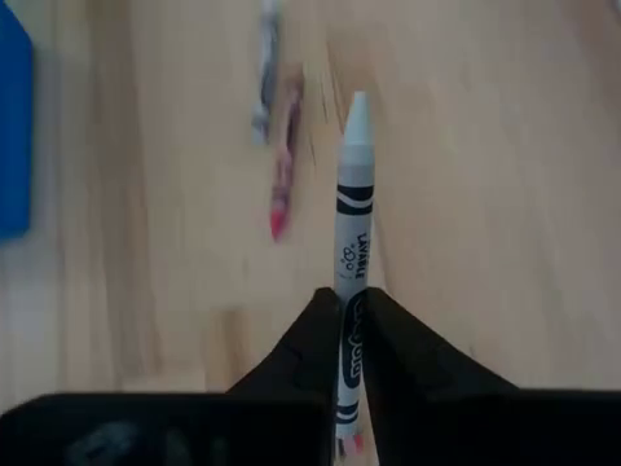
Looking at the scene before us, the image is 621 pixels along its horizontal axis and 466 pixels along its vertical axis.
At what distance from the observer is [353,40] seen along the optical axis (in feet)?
0.748

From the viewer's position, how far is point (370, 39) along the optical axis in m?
0.227

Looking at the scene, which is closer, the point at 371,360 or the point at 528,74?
the point at 371,360

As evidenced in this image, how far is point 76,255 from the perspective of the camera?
0.727 ft

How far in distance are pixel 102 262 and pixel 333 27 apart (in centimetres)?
17.7

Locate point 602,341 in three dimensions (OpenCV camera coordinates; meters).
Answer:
(0.127, 0.047, 0.179)

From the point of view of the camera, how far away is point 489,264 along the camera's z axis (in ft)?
0.631

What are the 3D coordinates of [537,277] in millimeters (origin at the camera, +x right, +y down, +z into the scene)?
(103, 20, 188)

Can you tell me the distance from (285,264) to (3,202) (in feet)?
0.470

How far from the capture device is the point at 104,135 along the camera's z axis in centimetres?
23.6

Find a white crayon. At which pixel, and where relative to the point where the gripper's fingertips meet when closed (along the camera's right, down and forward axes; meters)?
(351, 225), offset (-0.003, -0.022, -0.018)

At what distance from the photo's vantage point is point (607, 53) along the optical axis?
0.207 meters

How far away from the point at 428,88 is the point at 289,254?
11.2 centimetres

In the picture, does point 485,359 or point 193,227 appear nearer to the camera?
point 485,359

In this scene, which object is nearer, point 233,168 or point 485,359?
point 485,359

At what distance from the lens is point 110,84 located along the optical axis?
24.3cm

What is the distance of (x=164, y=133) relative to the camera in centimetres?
23.1

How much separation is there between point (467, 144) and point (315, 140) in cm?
7.6
